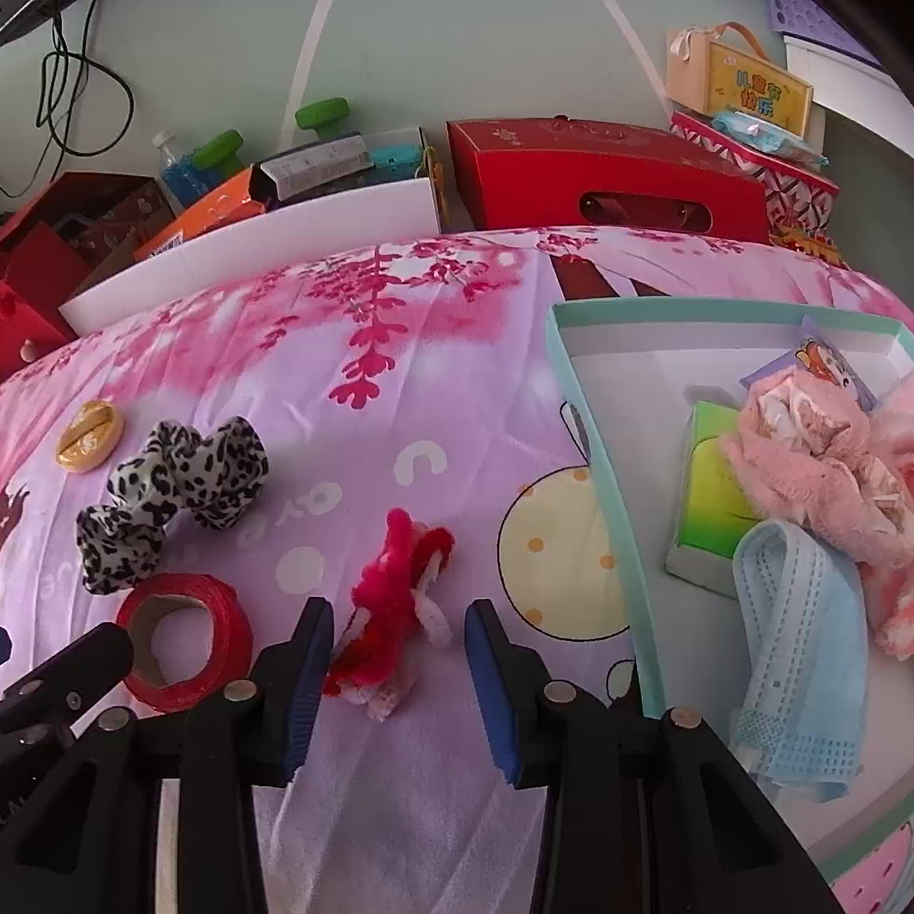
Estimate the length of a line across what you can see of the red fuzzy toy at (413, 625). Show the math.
Real size ~ 3.2 cm
Edge pixels: (351, 597), (448, 641)
Apparent size = sqrt((448 - 351)**2 + (641 - 597)**2) = 107 px
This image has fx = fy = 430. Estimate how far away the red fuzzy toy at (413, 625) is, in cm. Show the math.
Depth = focal length * real size / apparent size = 430 * 3.2 / 107 = 12.9 cm
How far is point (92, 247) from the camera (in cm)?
37.7
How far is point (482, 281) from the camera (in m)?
0.23
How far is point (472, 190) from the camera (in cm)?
34.7
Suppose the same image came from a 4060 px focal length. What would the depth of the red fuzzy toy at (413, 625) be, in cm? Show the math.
Depth = focal length * real size / apparent size = 4060 * 3.2 / 107 = 121.4 cm
